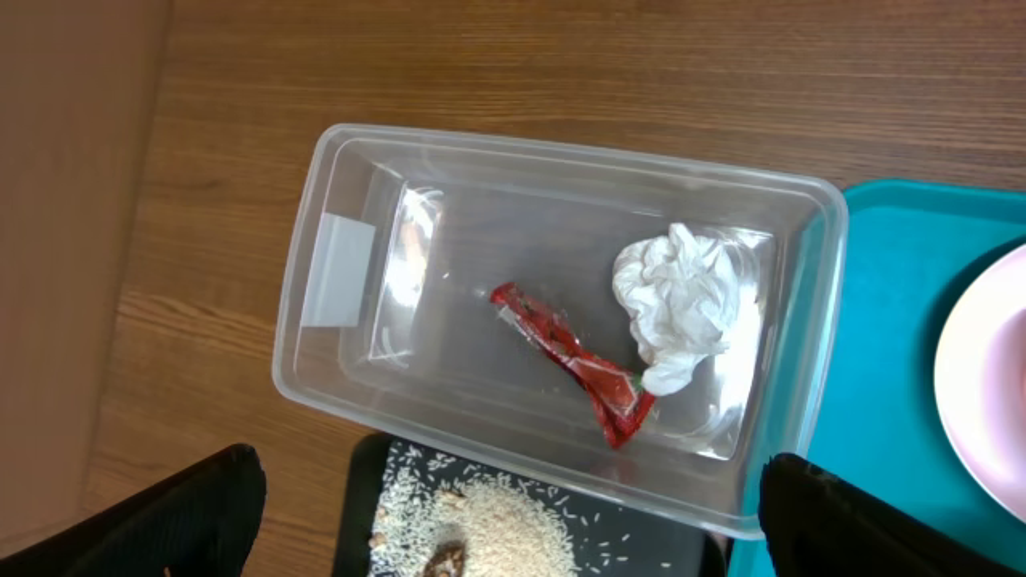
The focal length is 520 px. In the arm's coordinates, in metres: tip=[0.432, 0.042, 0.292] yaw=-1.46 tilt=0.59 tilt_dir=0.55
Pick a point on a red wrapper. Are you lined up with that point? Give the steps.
Red wrapper: at (621, 401)
Where the gripper would land: (621, 369)
Gap right in the image ≈ -0.001 m
Gap up in the image ≈ -0.023 m
Image right, in the arm's axes = (cos(yaw), sin(yaw)) = (cos(-1.46), sin(-1.46)) = (0.111, -0.994)
Image up, in the arm's axes = (-sin(yaw), cos(yaw)) = (0.994, 0.111)
Move = gap right × image right + gap up × image up = -0.001 × (0.111, -0.994) + (-0.023) × (0.994, 0.111) = (-0.023, -0.002) m
Target = tip + move = (0.432, 0.042) + (-0.023, -0.002) = (0.409, 0.040) m
Length of the move = √((-0.023)² + (-0.002)²) = 0.023 m
Lined up (within 0.02 m)? 0.023 ≥ 0.02, so no
